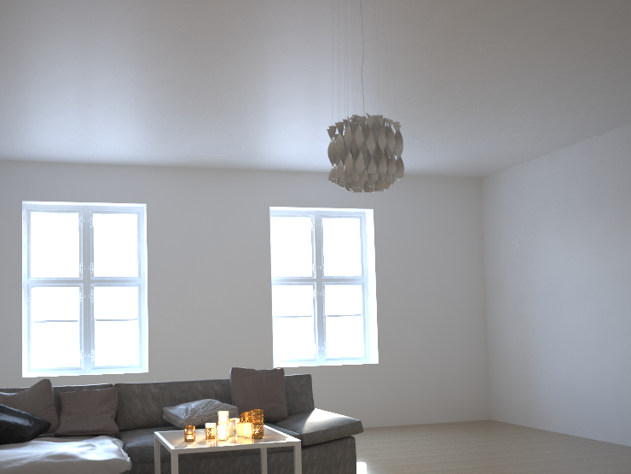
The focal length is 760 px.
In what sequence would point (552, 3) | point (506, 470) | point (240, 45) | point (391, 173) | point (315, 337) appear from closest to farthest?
point (391, 173)
point (552, 3)
point (240, 45)
point (506, 470)
point (315, 337)

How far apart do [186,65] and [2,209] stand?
332 centimetres

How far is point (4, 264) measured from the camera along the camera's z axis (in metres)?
7.16

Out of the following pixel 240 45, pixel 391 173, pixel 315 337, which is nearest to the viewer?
pixel 391 173

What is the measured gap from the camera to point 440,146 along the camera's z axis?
7.34 metres

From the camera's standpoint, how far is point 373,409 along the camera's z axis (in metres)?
8.22

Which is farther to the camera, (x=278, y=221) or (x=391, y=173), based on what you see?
(x=278, y=221)

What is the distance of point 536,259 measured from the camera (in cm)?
795

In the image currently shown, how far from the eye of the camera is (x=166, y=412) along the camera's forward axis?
503 cm

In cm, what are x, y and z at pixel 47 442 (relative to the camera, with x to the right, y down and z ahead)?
(-157, 120, 430)

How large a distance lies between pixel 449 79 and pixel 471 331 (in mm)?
4080

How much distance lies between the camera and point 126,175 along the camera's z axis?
25.1ft

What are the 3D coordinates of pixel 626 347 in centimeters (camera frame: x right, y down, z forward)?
(271, 96, 670)

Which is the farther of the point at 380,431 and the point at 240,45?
the point at 380,431

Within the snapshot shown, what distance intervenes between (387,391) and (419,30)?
4791 millimetres

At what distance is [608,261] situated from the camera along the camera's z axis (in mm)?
6944

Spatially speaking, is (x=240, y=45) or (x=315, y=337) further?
(x=315, y=337)

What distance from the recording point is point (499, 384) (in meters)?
8.53

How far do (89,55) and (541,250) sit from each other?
16.6 feet

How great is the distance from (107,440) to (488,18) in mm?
3302

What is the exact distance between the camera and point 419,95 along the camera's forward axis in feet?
18.7

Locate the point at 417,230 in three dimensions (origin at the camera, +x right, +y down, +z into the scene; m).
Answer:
(1.15, -0.07, 8.66)

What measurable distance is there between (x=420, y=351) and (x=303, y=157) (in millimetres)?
2606
